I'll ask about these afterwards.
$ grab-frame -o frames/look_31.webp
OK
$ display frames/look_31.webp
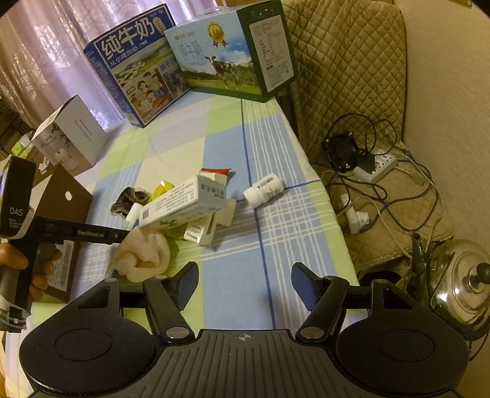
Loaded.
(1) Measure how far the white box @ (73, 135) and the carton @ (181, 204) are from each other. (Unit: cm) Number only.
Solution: 47.0
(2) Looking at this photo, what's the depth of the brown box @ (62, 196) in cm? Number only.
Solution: 33.6
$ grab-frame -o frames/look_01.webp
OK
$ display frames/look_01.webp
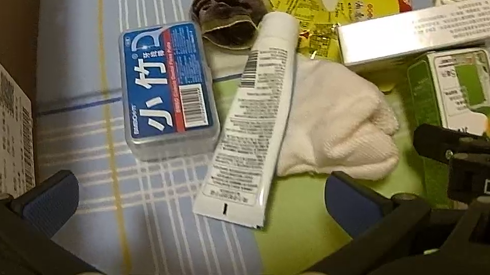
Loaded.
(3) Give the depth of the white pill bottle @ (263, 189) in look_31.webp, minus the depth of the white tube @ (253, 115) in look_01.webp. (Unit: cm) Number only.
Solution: 4.8
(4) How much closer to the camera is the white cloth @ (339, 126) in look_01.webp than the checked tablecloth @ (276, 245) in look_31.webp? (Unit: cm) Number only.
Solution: 7.0
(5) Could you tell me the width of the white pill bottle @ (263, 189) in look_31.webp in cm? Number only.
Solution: 2.7
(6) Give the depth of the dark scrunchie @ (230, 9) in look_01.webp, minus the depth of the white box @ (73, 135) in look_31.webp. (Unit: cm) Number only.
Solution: -19.5
